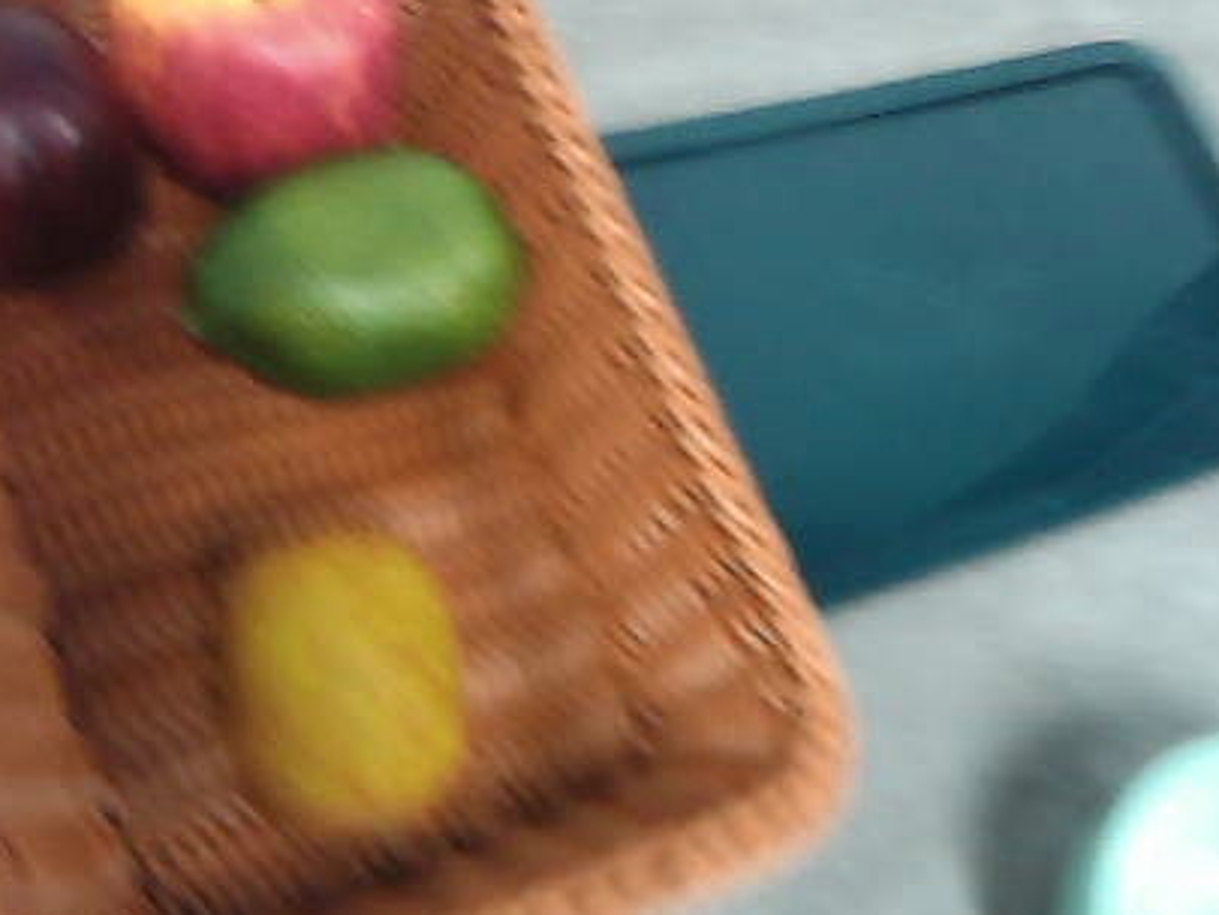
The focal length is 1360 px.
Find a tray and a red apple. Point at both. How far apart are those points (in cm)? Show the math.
Tray: pixel (976, 299), depth ≈ 45.0 cm
Red apple: pixel (257, 40), depth ≈ 32.0 cm
Gap in the image plane ≈ 19.7 cm
Depth gap = 45.0 - 32.0 = 13.0 cm
Distance = √(gap in the image plane² + depth gap²) = √(19.7² + 13.0²) = 23.6 cm
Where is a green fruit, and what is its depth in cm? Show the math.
Pixel: (359, 272)
Edges: (189, 319), (516, 237)
Span in pixels = √((516 - 189)² + (319 - 237)²) = 337 px
Physical span ≈ 8.3 cm
Distance = focal length × physical span / span in pixels = 1360 × 8.3 / 337 = 33.5 cm
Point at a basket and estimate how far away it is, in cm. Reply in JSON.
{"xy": [693, 570], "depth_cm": 33.9}
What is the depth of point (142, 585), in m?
0.34
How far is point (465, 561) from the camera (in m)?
0.37
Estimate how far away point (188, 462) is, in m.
0.35
